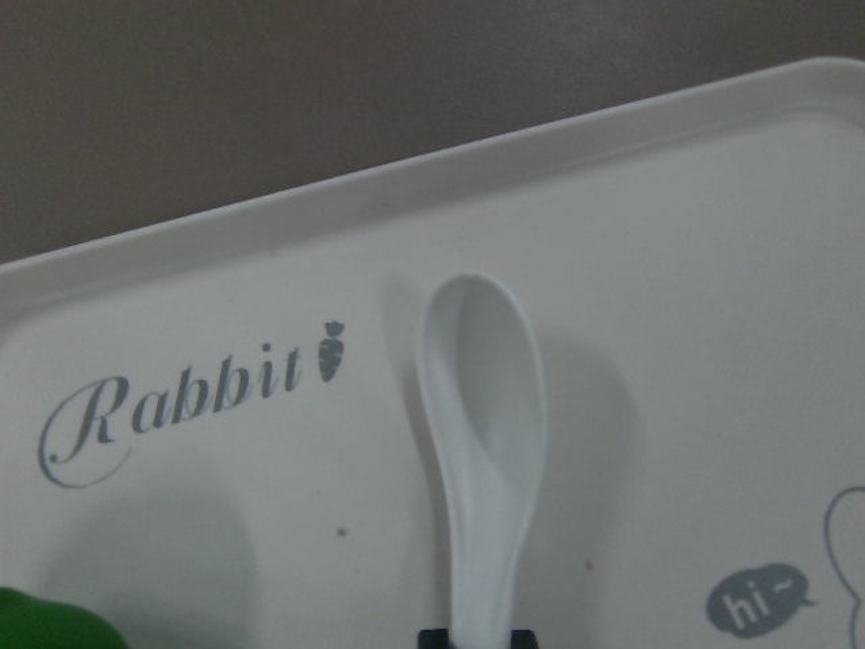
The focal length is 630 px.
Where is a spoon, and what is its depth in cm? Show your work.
Pixel: (479, 361)
Opposite edges: (469, 274), (510, 623)
Span in the image = √((510 − 469)² + (623 − 274)²) = 351 px
Real span ≈ 9.2 cm
Distance from the camera = focal length × real span / span in the image = 630 × 9.2 / 351 = 16.5 cm
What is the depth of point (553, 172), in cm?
19.1
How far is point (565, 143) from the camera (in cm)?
18.8
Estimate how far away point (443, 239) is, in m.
0.186
